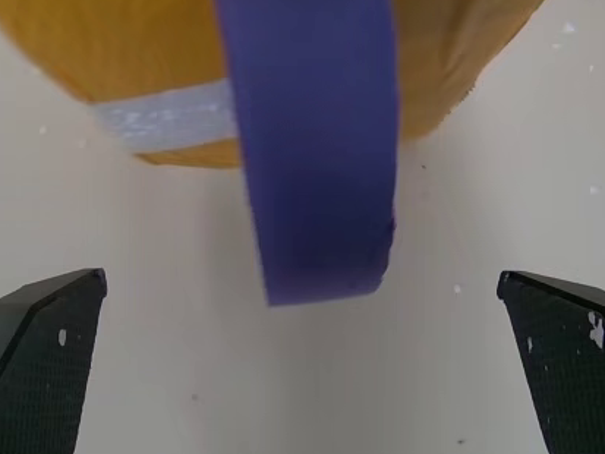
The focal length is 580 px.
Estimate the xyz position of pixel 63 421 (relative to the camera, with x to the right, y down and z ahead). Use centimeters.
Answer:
(-3.4, 2.8, 7.9)

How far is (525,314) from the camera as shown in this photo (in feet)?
0.328

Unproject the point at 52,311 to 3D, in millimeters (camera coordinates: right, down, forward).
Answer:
(-35, 12, 78)

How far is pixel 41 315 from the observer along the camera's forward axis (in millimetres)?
75

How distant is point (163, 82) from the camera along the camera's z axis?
0.098 m

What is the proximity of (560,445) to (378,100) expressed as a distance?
0.189 feet

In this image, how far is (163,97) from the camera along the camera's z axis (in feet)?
0.340

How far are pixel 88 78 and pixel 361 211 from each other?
0.051 metres

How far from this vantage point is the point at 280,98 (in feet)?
0.265

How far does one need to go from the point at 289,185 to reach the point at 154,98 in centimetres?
3.4

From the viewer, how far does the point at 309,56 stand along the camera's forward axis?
0.258ft

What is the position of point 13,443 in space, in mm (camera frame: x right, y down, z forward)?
(-34, 25, 65)

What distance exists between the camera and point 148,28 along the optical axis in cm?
8.4

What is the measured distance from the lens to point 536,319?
9.7cm

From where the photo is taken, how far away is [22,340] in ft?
0.225

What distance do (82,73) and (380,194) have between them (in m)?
0.054
